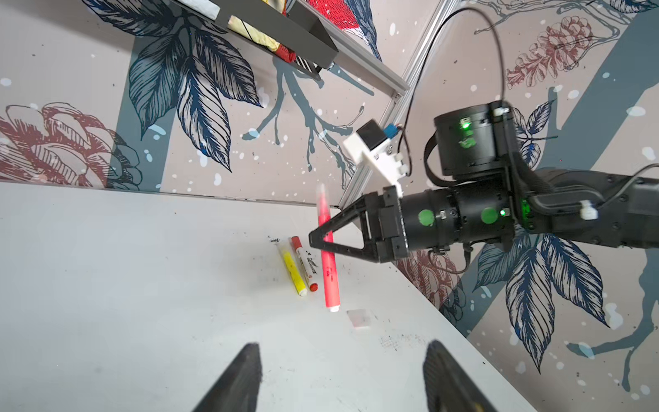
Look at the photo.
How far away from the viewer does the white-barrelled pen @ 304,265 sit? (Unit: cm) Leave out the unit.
56.6
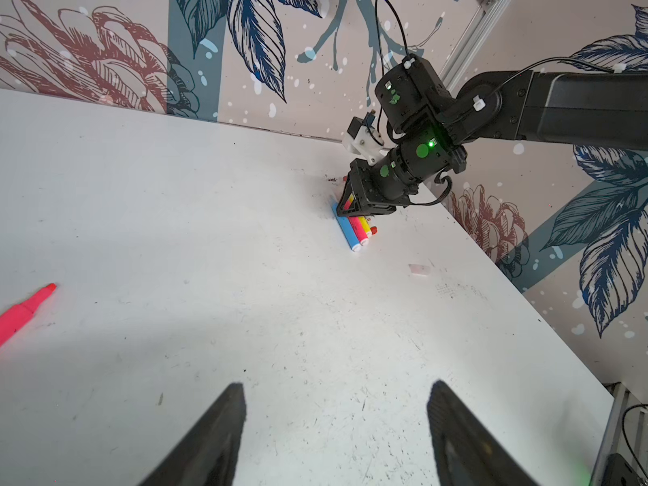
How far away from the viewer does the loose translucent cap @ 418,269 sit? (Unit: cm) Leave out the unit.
48.4
